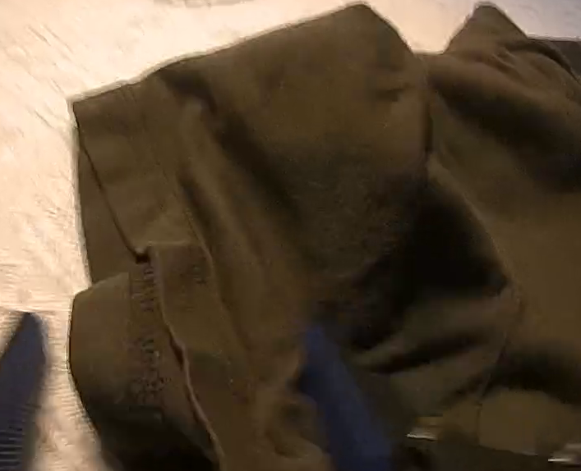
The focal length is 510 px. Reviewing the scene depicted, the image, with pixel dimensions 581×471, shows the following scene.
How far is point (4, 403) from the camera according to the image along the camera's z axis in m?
0.080

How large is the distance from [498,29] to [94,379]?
0.224 m

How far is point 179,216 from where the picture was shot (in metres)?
0.128

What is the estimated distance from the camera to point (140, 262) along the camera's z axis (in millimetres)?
122

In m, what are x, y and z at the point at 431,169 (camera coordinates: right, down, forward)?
(0.032, -0.014, 0.109)

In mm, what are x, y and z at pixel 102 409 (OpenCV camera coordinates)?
(-36, 35, 91)

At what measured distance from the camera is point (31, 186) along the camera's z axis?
13.3 cm

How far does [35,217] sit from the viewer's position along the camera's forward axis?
129mm

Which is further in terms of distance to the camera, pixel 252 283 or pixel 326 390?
pixel 252 283

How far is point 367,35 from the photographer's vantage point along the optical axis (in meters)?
0.110

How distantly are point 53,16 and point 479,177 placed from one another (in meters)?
0.176

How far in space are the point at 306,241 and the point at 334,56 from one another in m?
0.043

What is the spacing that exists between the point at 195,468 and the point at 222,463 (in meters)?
0.022

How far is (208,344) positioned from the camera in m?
0.099

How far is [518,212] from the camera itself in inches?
6.31

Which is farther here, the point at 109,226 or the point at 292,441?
the point at 109,226

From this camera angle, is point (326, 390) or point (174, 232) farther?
point (174, 232)
